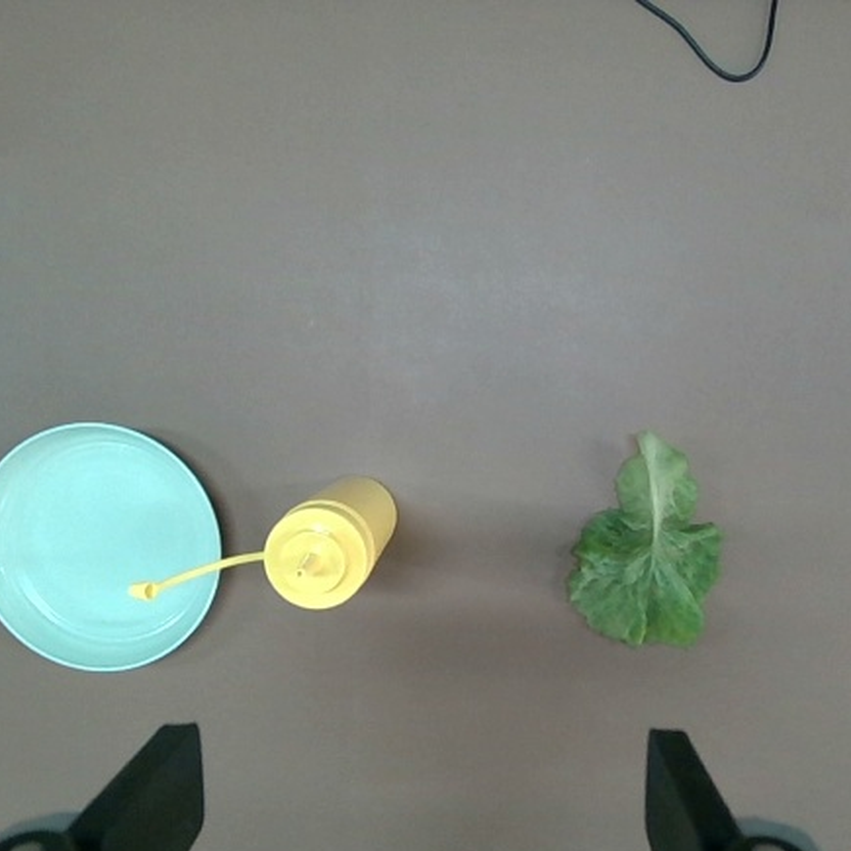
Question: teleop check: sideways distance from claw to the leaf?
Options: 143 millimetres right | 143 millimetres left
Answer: 143 millimetres right

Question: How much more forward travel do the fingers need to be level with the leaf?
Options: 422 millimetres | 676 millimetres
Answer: 422 millimetres

